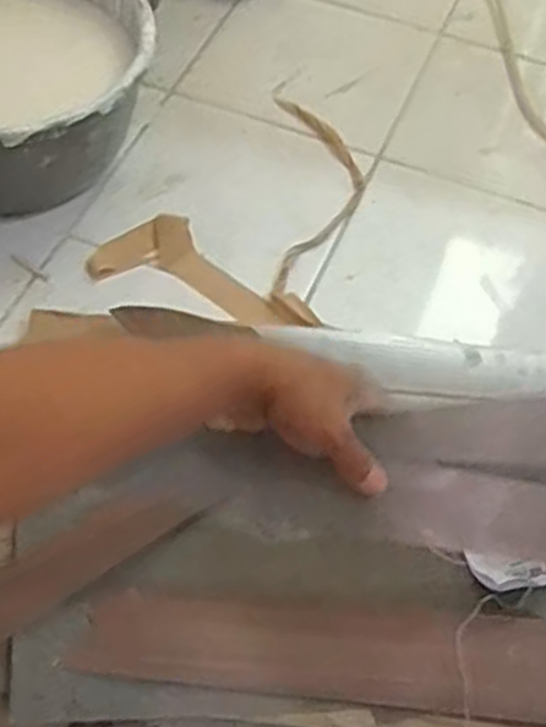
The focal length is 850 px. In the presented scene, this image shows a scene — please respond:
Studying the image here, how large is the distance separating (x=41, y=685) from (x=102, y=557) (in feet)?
0.389

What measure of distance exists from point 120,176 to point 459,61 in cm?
55.7

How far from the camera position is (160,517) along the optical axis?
2.407 feet

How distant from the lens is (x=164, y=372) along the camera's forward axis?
43.9 centimetres

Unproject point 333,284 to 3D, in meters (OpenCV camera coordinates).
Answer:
(0.070, -0.089, 1.029)

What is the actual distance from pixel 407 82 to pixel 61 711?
987 millimetres

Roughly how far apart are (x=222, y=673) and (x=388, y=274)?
1.797 feet

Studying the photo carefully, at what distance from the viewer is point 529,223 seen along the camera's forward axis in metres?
1.132

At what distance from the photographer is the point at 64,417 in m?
0.405

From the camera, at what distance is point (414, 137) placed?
47.50 inches

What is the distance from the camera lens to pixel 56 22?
3.614 ft

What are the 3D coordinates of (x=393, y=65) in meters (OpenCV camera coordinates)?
(0.171, -0.422, 1.296)

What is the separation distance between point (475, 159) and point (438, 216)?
0.127m

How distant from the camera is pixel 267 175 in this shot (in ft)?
3.738

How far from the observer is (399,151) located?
118.6 cm

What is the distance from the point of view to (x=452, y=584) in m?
0.734

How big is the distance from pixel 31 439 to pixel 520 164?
0.967 meters

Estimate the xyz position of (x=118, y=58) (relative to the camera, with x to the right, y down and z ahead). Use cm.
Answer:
(-18.7, -35.8, 105.5)
